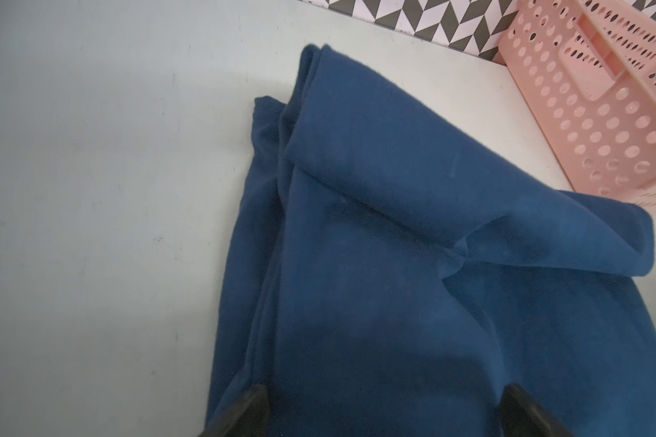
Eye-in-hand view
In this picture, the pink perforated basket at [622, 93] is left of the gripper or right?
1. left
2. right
2
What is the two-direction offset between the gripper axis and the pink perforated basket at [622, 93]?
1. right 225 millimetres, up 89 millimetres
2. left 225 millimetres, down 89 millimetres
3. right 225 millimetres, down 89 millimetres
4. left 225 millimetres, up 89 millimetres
1
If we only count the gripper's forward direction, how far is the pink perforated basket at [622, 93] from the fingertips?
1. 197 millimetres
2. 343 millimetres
1
